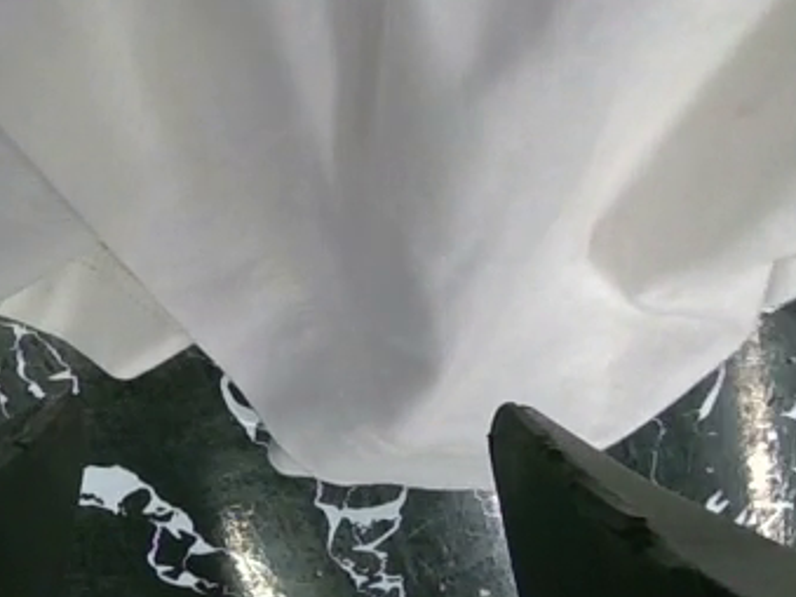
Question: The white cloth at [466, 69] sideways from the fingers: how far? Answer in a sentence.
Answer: The lateral offset of the white cloth at [466, 69] from the gripper fingertips is 3 cm to the right.

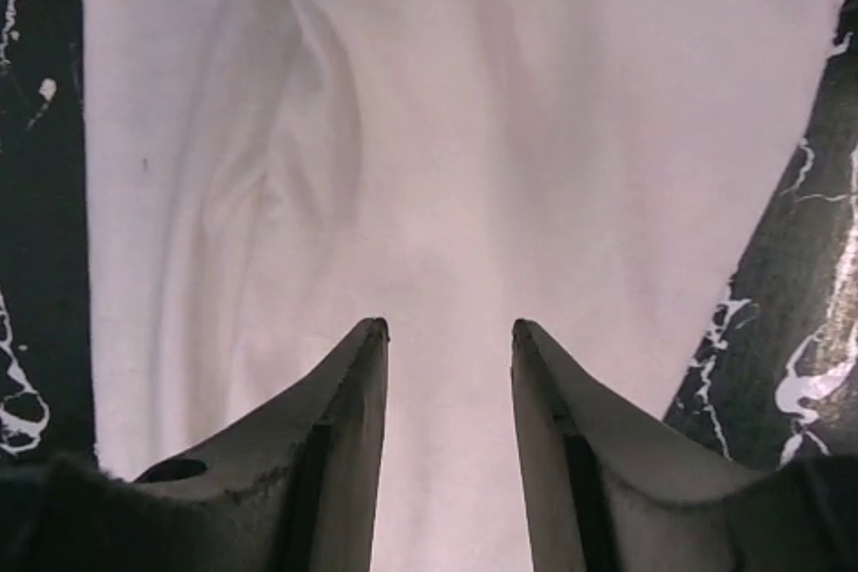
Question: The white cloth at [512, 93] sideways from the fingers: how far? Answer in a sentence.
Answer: The lateral offset of the white cloth at [512, 93] from the gripper fingertips is 2 cm to the right.

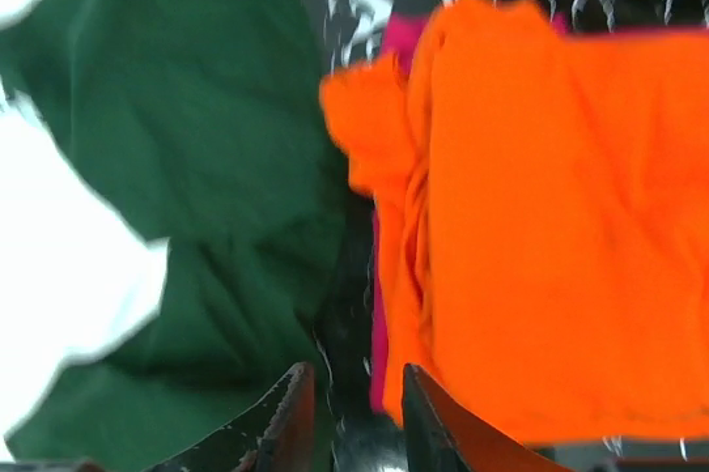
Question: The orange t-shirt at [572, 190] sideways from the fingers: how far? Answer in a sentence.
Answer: The lateral offset of the orange t-shirt at [572, 190] from the gripper fingertips is 9 cm to the right.

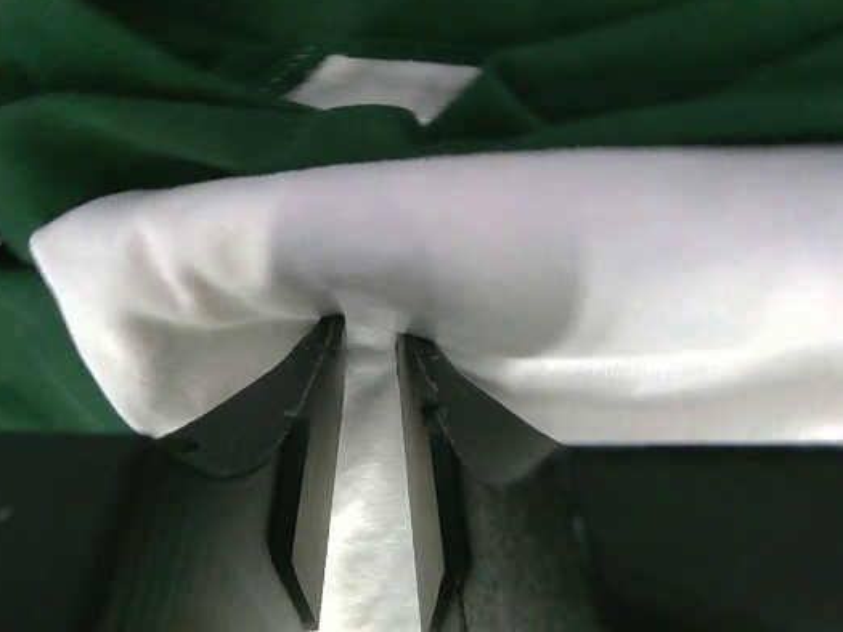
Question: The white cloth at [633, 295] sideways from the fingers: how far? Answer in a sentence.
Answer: The lateral offset of the white cloth at [633, 295] from the gripper fingertips is 6 cm to the right.

